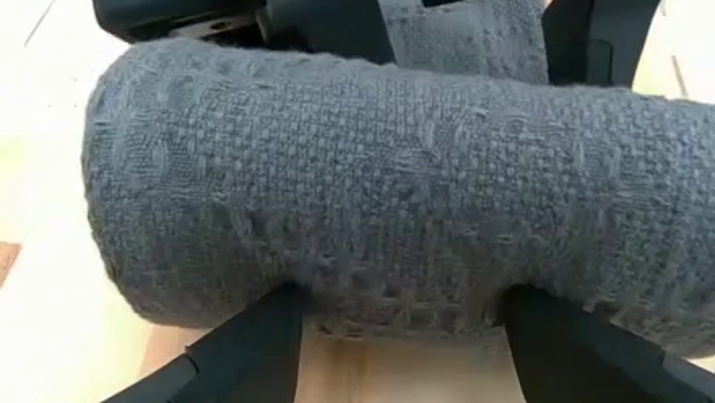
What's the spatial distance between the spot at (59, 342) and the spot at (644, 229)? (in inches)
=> around 5.6 inches
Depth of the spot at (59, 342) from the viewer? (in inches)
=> around 5.5 inches
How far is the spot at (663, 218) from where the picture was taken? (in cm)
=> around 9.4 centimetres
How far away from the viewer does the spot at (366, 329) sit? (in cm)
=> around 11.3 centimetres
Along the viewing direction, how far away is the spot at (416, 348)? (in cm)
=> around 14.1 centimetres
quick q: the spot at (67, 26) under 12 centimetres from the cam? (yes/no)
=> no
